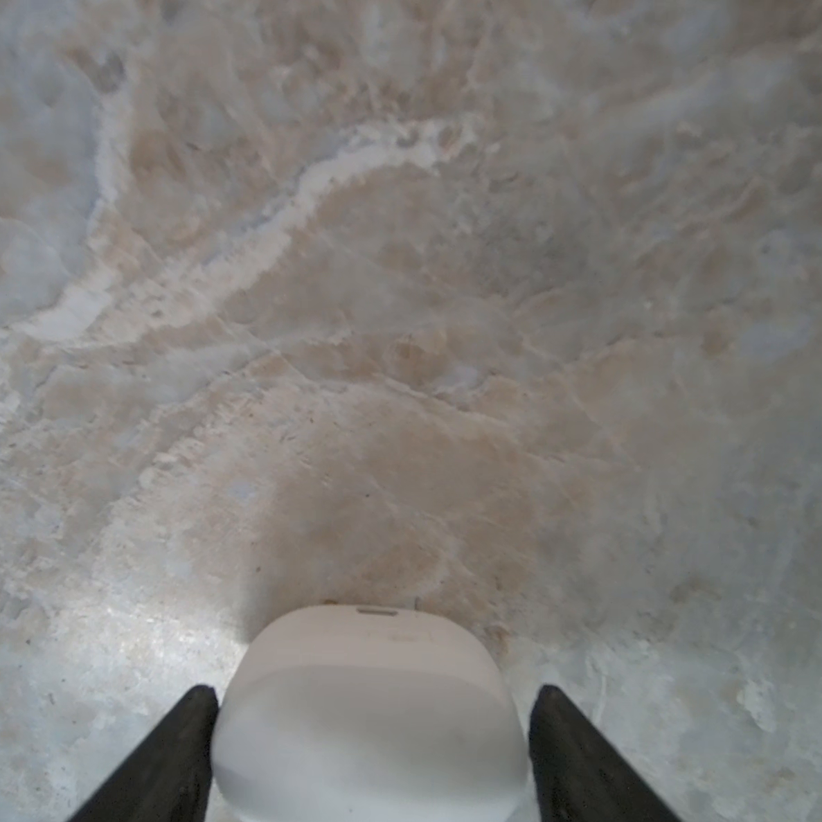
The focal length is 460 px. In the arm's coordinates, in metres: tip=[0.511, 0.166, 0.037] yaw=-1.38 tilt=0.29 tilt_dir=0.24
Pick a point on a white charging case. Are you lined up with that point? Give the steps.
White charging case: at (368, 719)
Where the gripper would land: (358, 715)
Gap right in the image ≈ 0.002 m
Gap up in the image ≈ 0.010 m
Image right, in the arm's axes = (cos(yaw), sin(yaw)) = (cos(-1.38), sin(-1.38)) = (0.190, -0.982)
Image up, in the arm's axes = (-sin(yaw), cos(yaw)) = (0.982, 0.190)
Move = gap right * image right + gap up * image up = 0.002 * (0.190, -0.982) + 0.010 * (0.982, 0.190) = (0.010, 0.000) m
Goal = tip + move = (0.511, 0.166) + (0.010, 0.000) = (0.521, 0.166) m
Length of the move = sqrt(0.010^2 + 0.000^2) = 0.010 m
Lined up (within 0.02 m)? 0.010 < 0.02, so yes
